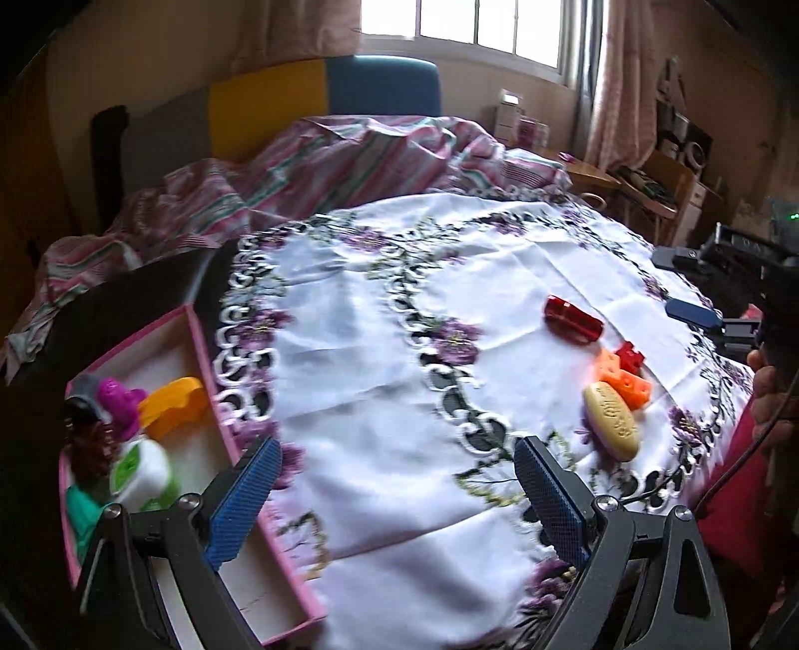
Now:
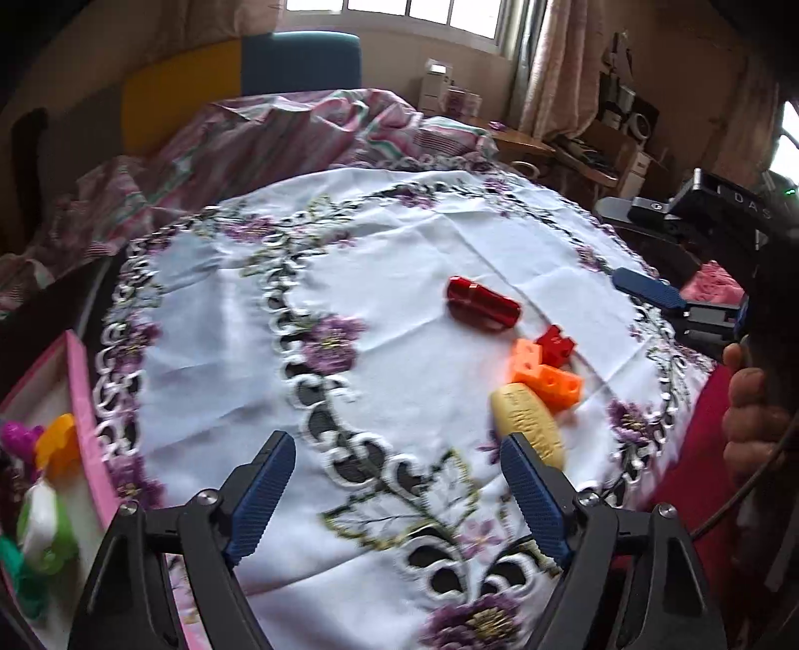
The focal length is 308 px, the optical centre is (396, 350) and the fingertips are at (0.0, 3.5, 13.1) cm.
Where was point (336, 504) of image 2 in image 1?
[468, 468]
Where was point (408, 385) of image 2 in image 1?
[520, 379]
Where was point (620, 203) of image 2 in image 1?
[666, 252]
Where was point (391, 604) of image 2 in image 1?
[507, 554]
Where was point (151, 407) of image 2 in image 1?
[285, 380]
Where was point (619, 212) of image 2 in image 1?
[666, 260]
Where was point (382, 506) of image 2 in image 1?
[504, 470]
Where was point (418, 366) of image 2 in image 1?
[526, 365]
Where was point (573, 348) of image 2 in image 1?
[642, 361]
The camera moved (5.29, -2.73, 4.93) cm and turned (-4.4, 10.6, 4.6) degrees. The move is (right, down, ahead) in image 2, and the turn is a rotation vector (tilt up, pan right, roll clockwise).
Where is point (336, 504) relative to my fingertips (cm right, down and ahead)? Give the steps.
In image 1: (468, 468)
Lens distortion: too large to triangulate
Depth by eye ≈ 16.3 cm
Right of the camera ≈ -3.6 cm
Down from the camera ≈ 9.1 cm
From the fingertips = (right, down, depth) - fingertips = (-3.6, 9.1, 16.3) - (0.0, 3.5, 13.1) = (-3.6, 5.6, 3.2) cm
Between the fingers? no
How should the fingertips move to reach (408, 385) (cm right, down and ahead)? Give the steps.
In image 1: (520, 379)
Lens distortion: too large to triangulate
Depth by eye ≈ 22.5 cm
Right of the camera = (x - centre x) · depth / focal length = (408 - 396) · 22.5 / 308 = 0.9 cm
Down from the camera = (y - centre y) · depth / focal length = (385 - 350) · 22.5 / 308 = 2.6 cm
From the fingertips = (right, down, depth) - fingertips = (0.9, 2.6, 22.5) - (0.0, 3.5, 13.1) = (0.9, -0.9, 9.4) cm
Between the fingers? no
